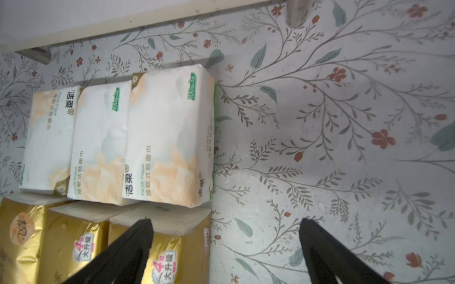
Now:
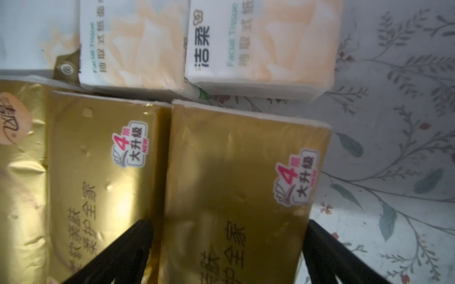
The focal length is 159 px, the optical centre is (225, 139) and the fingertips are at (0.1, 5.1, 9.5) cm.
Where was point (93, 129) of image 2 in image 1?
[65, 236]
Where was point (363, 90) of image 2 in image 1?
[247, 188]
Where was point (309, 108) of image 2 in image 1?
[215, 201]
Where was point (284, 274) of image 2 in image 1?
out of view
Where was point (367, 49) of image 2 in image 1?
[245, 162]
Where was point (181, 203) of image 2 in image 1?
out of view
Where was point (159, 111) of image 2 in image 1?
[103, 223]
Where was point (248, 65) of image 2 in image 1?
[150, 195]
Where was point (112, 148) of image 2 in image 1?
[73, 250]
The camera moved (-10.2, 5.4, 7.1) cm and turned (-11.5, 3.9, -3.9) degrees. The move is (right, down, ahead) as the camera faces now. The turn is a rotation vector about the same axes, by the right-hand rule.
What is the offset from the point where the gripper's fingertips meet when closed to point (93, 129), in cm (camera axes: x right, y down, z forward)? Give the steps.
In image 1: (65, 236)
Lens distortion: small, but non-square pixels can throw off triangulation
Estimated depth ~ 9.4 cm
Right of the camera = (x - centre x) * depth / focal length = (93 - 225) * 9.4 / 159 = -7.8 cm
Down from the camera = (y - centre y) * depth / focal length = (129 - 139) * 9.4 / 159 = -0.6 cm
From the fingertips = (right, down, depth) - fingertips = (-7.8, -0.6, 9.4) - (0.1, 5.1, 9.5) = (-7.9, -5.7, -0.1) cm
Between the fingers? no
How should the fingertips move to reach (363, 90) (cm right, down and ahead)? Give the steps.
In image 1: (247, 188)
Lens distortion: small
Corrected for the turn = (247, 188) rotated by (11.5, -3.9, 3.9) degrees = (233, 155)
Parallax in x = 233 - 363 = -130 px
Pixels from centre = 233 - 225 = 8 px
Depth = (focal length * move right - pixels from centre * move ahead) / parallax = (159 * (-10.2) - 8 * 7.1) / (-130) = (-1621.8 - 56.8) / (-130) = -1678.6 / (-130) = 12.9 cm
Right of the camera ~ 11.2 cm
Down from the camera ~ -3.7 cm
From the fingertips = (right, down, depth) - fingertips = (11.2, -3.7, 12.9) - (0.1, 5.1, 9.5) = (11.1, -8.8, 3.4) cm
Between the fingers? no
